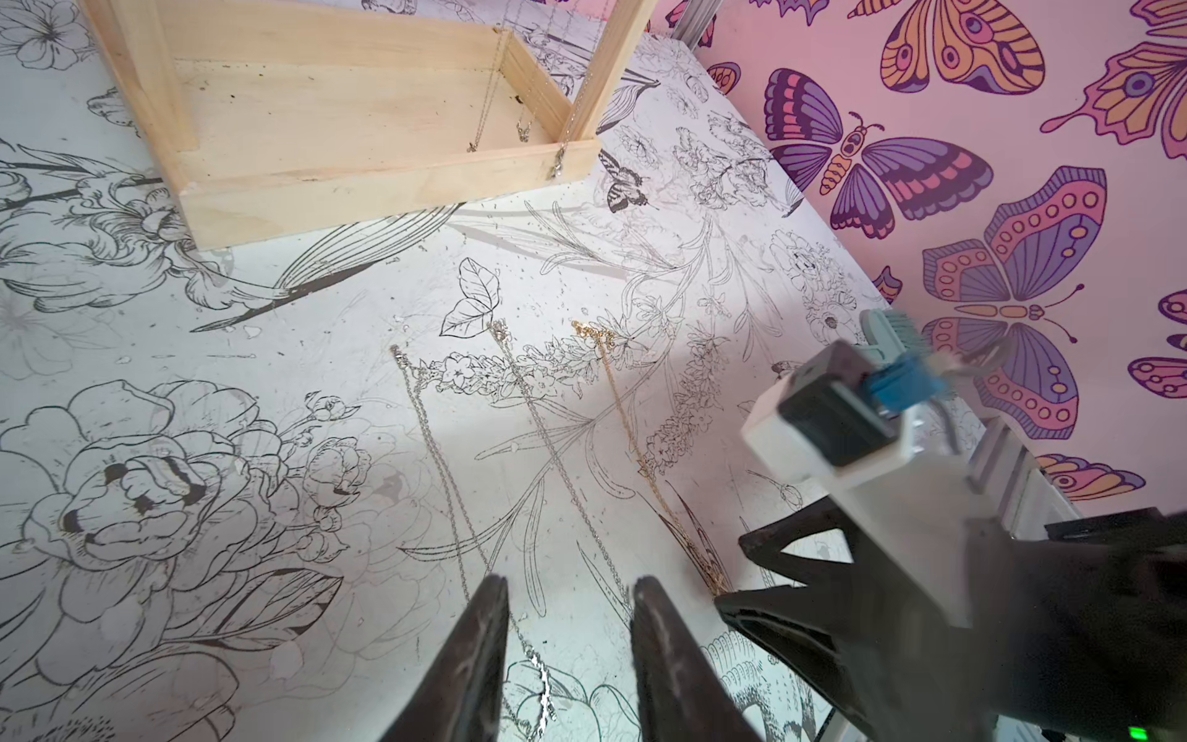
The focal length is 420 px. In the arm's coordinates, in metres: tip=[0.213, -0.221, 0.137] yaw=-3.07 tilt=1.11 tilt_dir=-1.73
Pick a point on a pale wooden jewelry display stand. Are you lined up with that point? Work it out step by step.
Pale wooden jewelry display stand: at (306, 112)
Spot straight below the gripper: (456, 631)
Offset right in the picture ≈ -0.152 m
Offset up in the picture ≈ 0.292 m
Picture right, in the arm's axes = (cos(yaw), sin(yaw)) = (cos(-3.07), sin(-3.07)) = (-0.997, -0.072)
Picture up, in the arm's axes = (-sin(yaw), cos(yaw)) = (0.072, -0.997)
Move = offset right × picture right + offset up × picture up = -0.152 × (-0.997, -0.072) + 0.292 × (0.072, -0.997) = (0.173, -0.280) m
New position = tip + move = (0.213, -0.221) + (0.173, -0.280) = (0.386, -0.501) m
Length of the move = √(0.173² + (-0.280)²) = 0.329 m
Lined up (within 0.02 m)? 0.329 ≥ 0.02, so no
